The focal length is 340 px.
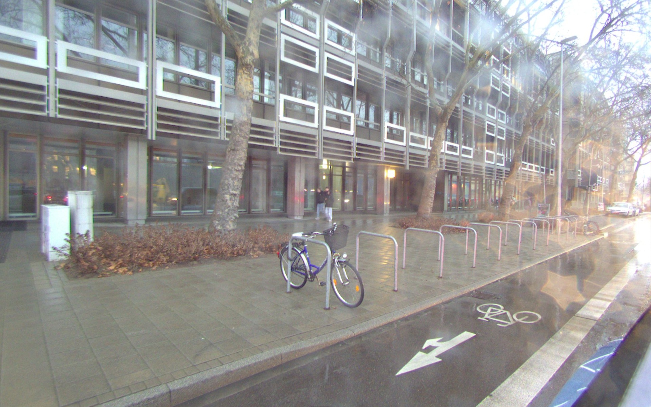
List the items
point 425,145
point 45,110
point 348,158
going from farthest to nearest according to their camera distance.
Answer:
point 425,145, point 348,158, point 45,110

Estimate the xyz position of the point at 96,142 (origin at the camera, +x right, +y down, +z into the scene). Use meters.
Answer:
(-8.98, -2.18, 13.46)

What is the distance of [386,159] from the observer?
19507mm

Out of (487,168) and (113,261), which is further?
(487,168)

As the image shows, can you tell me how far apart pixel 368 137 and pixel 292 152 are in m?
6.67

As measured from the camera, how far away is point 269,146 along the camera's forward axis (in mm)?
15231

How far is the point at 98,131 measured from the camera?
11435 mm

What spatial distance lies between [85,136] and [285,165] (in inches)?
391

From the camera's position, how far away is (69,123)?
405 inches

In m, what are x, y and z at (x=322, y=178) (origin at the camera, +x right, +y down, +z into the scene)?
(0.07, -1.48, 24.87)

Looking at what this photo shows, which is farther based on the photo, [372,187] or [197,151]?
[372,187]

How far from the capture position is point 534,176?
39.8 meters

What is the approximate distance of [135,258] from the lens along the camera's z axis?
614cm

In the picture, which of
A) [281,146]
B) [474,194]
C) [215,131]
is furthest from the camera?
[474,194]

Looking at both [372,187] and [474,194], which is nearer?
[372,187]

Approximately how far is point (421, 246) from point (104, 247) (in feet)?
25.8

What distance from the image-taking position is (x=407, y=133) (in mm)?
20970

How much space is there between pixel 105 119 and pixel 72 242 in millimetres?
5518

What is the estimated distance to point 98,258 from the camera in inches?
220

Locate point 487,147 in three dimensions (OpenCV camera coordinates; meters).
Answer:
(16.37, -4.93, 33.13)

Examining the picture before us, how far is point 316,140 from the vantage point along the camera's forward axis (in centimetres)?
1594

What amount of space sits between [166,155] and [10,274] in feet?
43.2

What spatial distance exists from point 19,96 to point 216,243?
7.70 metres
